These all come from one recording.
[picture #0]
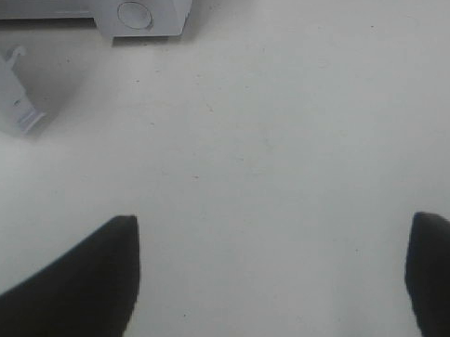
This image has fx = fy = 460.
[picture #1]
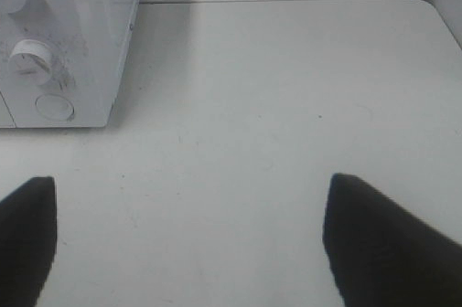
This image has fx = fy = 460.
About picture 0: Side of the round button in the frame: left.
